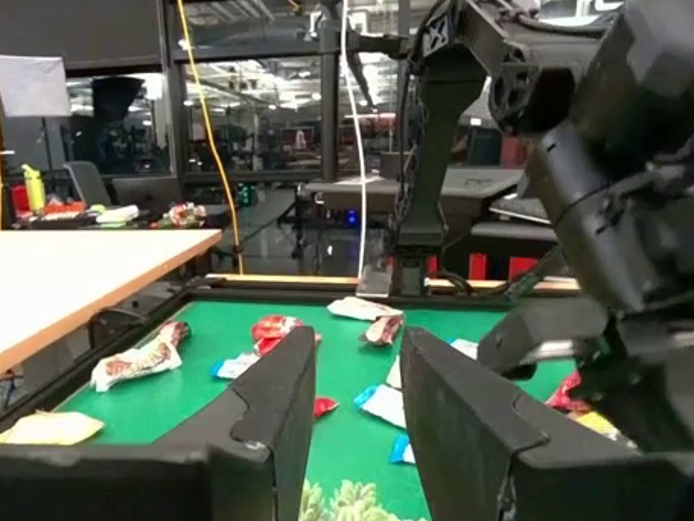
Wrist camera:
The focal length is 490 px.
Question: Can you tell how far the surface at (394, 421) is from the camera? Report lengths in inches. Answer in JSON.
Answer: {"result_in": 17.9}

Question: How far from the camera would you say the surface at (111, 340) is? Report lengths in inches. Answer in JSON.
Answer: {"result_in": 23.4}

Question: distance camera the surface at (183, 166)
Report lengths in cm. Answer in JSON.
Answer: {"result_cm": 334.5}

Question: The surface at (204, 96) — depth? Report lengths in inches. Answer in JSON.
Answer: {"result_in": 129.9}

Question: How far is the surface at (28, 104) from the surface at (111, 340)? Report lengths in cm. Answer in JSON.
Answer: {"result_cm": 316.1}

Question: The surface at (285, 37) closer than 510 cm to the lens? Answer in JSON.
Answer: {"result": true}

